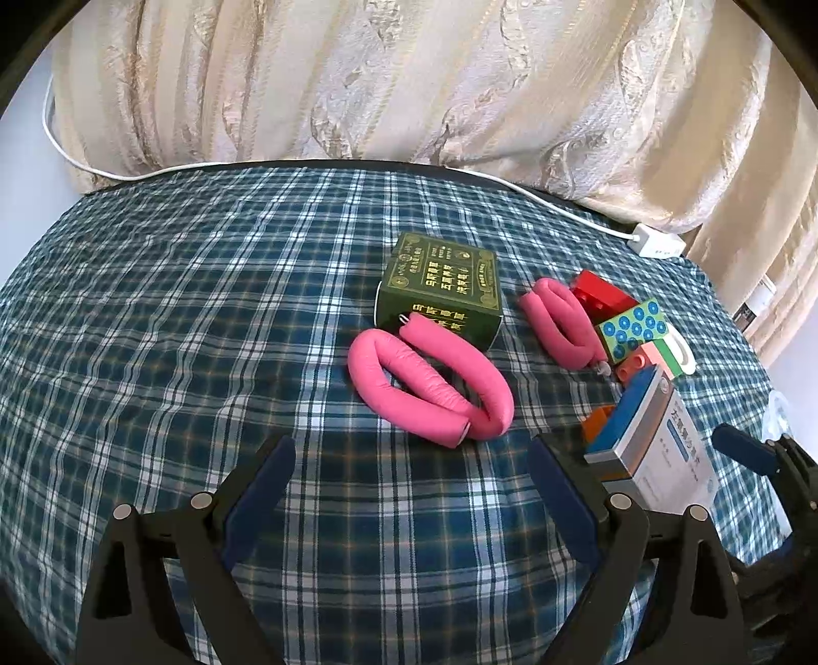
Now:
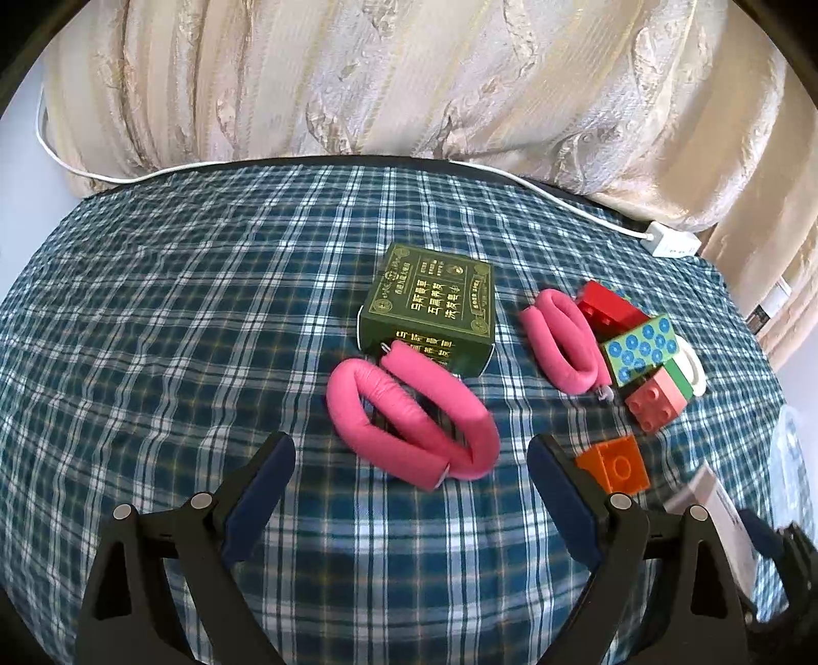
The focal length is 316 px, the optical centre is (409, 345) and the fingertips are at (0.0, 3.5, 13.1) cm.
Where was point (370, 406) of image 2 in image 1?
[388, 375]
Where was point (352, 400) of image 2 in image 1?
[373, 365]
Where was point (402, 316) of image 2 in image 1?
[418, 290]
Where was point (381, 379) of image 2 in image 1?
[399, 347]
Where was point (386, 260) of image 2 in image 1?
[397, 246]
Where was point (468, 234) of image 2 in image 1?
[467, 231]
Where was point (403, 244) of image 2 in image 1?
[412, 234]
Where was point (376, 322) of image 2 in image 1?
[395, 295]
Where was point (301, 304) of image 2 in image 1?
[315, 287]
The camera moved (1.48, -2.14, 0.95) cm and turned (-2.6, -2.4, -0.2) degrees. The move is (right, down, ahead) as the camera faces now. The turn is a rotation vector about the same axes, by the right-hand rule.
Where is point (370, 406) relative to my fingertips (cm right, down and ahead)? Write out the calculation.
Match in image 1: (388, 375)
Lens distortion: small
Corrected for the turn = (388, 375) rotated by (2.6, 2.4, 0.2) degrees = (401, 360)
Shift in y = 360 - 406 = -46 px
Pixels from centre = 360 - 345 = 15 px
Depth = (focal length × move down - pixels from centre × move ahead) / shift = (316 × (-2.14) - 15 × 0.95) / (-46) = (-676.24 - 14.25) / (-46) = -690.49 / (-46) = 15.0 cm
Right of the camera = (x - centre x) × depth / focal length = (370 - 409) × 15.0 / 316 = -1.9 cm
Down from the camera = (y - centre y) × depth / focal length = (406 - 345) × 15.0 / 316 = 2.9 cm
From the fingertips = (right, down, depth) - fingertips = (-1.9, 2.9, 15.0) - (0.0, 3.5, 13.1) = (-1.9, -0.6, 1.9) cm
Would the fingertips close on that exact spot? no
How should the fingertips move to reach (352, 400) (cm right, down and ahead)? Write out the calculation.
Match in image 1: (373, 365)
Lens distortion: small
Corrected for the turn = (373, 365) rotated by (2.6, 2.4, 0.2) degrees = (386, 350)
Shift in y = 350 - 400 = -50 px
Pixels from centre = 350 - 345 = 5 px
Depth = (focal length × move down - pixels from centre × move ahead) / shift = (316 × (-2.14) - 5 × 0.95) / (-50) = (-676.24 - 4.75) / (-50) = -680.99 / (-50) = 13.6 cm
Right of the camera = (x - centre x) × depth / focal length = (352 - 409) × 13.6 / 316 = -2.5 cm
Down from the camera = (y - centre y) × depth / focal length = (400 - 345) × 13.6 / 316 = 2.4 cm
From the fingertips = (right, down, depth) - fingertips = (-2.5, 2.4, 13.6) - (0.0, 3.5, 13.1) = (-2.5, -1.1, 0.5) cm
Would the fingertips close on that exact spot? maybe
